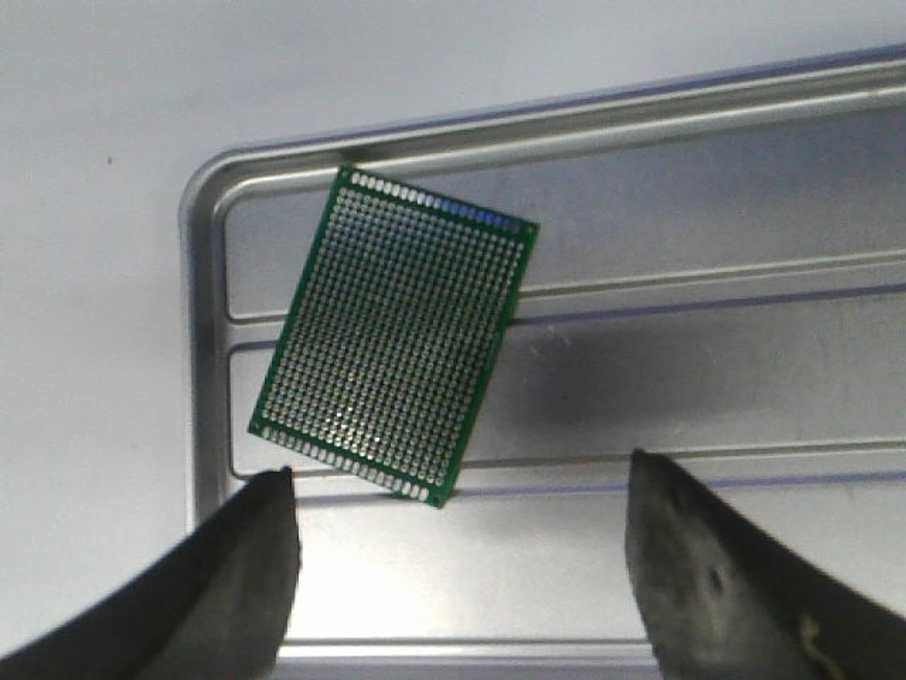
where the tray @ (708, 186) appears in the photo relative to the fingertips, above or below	above
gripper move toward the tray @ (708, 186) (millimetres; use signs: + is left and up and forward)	-62, 43, 74
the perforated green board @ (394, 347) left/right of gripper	left
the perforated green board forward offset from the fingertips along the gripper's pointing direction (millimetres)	75
